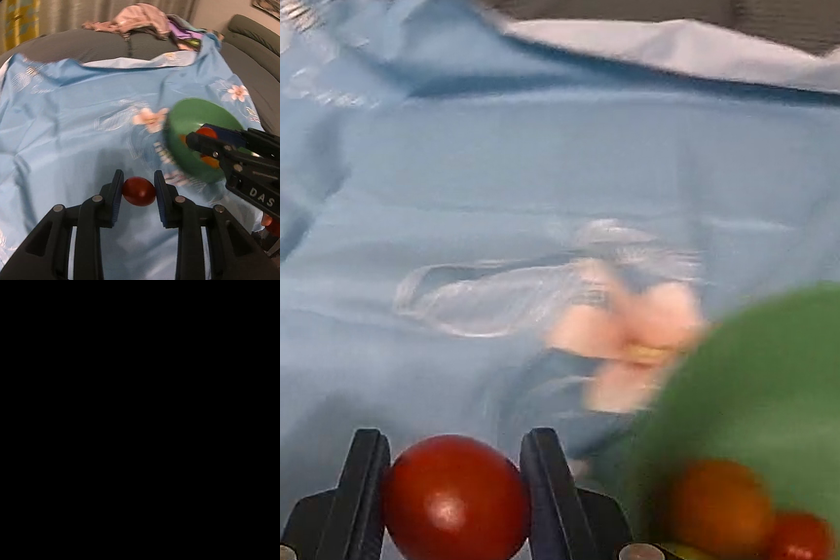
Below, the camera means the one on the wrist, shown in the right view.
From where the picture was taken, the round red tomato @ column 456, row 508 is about 10cm away.
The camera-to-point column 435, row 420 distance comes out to 26cm.
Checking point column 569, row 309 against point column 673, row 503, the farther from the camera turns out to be point column 569, row 309.
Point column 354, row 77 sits 50cm from the camera.
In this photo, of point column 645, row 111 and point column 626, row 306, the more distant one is point column 645, row 111.
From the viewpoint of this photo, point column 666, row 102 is 49cm away.
